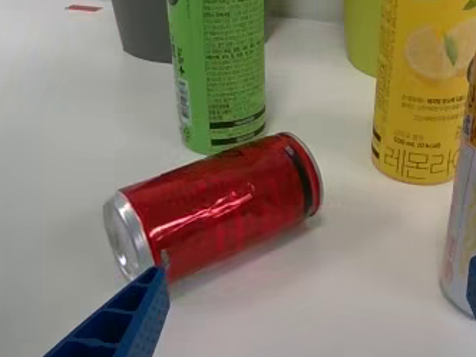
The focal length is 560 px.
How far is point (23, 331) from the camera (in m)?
0.25
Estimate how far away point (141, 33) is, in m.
0.54
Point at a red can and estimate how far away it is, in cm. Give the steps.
Location: (195, 217)
Edges: (112, 247), (319, 171)
Span in the image = √((319 − 112)² + (247 − 171)²) = 221 px
Physical span ≈ 11.0 cm
Distance from the camera = focal length × physical span ÷ span in the image = 560 × 11.0 ÷ 221 = 27.9 cm
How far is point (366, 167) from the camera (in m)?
0.39
